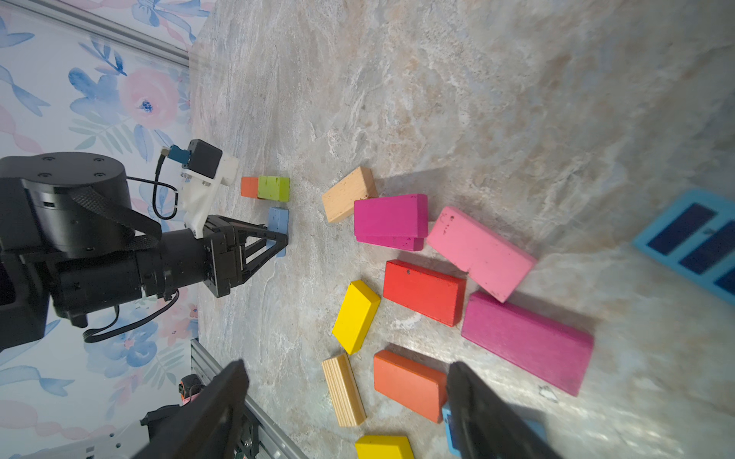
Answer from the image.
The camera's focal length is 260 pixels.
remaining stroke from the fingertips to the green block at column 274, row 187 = 26.6 cm
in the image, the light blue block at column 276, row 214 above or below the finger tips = above
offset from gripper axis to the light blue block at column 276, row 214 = left 10.1 cm and down 4.7 cm
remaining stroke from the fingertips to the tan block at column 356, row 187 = 16.7 cm
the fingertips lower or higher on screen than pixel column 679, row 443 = higher
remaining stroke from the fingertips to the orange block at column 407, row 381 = 7.1 cm
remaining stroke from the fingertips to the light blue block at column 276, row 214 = 24.9 cm
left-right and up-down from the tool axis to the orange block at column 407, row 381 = right 4.3 cm and down 10.4 cm
